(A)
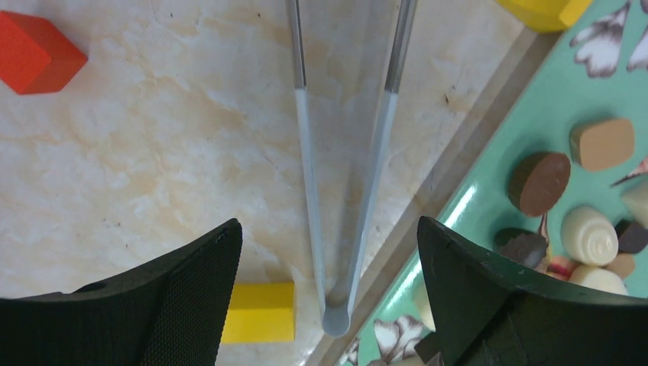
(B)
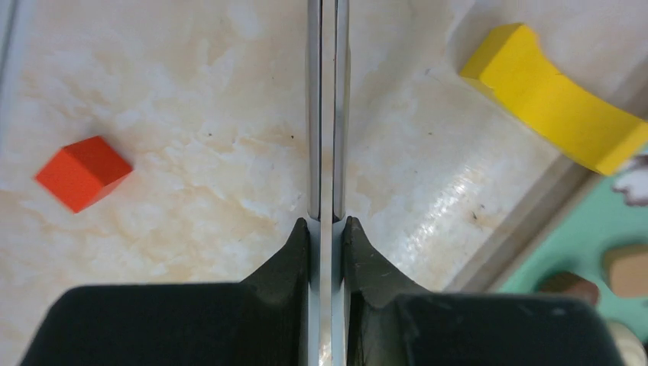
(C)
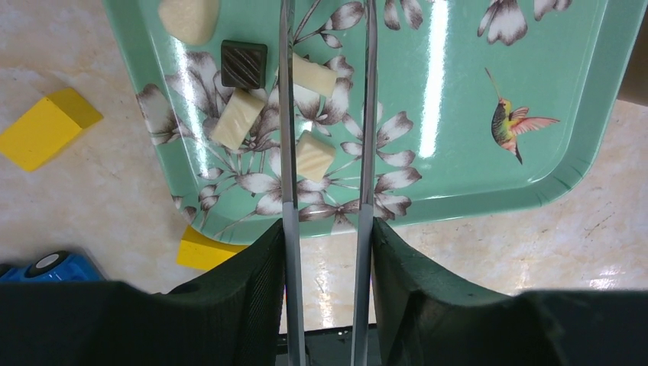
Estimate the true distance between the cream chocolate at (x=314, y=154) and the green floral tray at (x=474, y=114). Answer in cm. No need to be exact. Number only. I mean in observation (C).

12

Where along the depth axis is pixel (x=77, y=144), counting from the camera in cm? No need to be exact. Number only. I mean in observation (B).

16

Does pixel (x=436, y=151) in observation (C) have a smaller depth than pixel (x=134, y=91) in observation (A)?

no

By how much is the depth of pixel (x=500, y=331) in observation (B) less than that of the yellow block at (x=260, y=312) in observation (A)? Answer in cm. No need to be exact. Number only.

16

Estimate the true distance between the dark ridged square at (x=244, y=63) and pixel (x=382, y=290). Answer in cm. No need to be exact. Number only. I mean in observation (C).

15

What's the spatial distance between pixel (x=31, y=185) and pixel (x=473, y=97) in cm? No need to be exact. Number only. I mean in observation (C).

32

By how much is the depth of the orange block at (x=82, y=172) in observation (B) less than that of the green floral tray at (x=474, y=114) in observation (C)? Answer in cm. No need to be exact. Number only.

8

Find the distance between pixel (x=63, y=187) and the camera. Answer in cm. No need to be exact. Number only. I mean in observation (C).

24

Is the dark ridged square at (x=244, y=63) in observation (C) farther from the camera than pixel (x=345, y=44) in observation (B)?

yes

